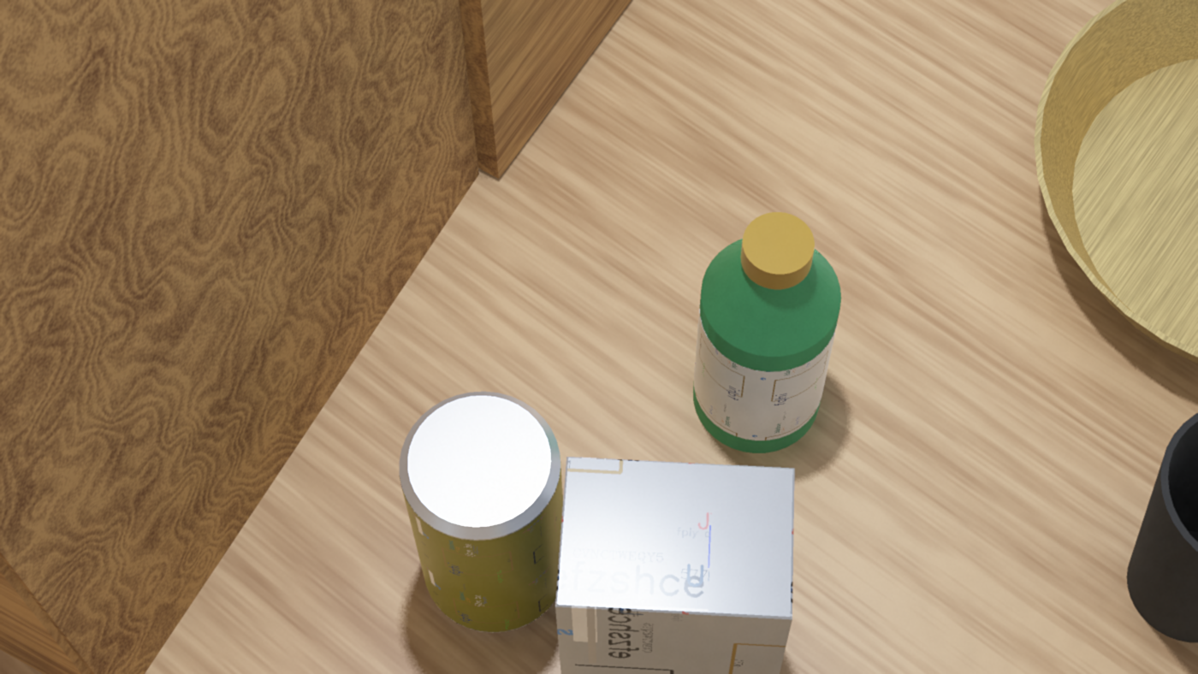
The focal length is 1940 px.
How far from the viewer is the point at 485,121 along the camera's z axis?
37.38 inches

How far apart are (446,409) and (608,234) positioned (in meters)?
0.208

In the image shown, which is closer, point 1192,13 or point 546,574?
point 546,574

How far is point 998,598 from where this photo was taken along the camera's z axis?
88.9 cm

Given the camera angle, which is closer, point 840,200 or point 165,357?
point 165,357

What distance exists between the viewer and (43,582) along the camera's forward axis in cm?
74.0

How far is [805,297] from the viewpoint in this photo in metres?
0.823

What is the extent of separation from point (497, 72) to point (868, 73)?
0.217 metres

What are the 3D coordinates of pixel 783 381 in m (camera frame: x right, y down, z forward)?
(0.081, 0.019, 0.855)

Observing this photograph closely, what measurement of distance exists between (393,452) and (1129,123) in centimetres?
41.4

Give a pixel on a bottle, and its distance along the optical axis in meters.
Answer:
[765,336], 0.828 meters

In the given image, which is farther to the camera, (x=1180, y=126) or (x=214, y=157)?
(x=1180, y=126)

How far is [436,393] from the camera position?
3.082ft

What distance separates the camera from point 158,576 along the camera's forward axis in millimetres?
841

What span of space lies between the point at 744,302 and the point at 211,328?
0.222 metres

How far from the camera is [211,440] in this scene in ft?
2.721

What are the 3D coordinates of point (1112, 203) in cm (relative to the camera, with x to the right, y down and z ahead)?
(25.9, -6.7, 98.1)

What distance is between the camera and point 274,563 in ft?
2.951
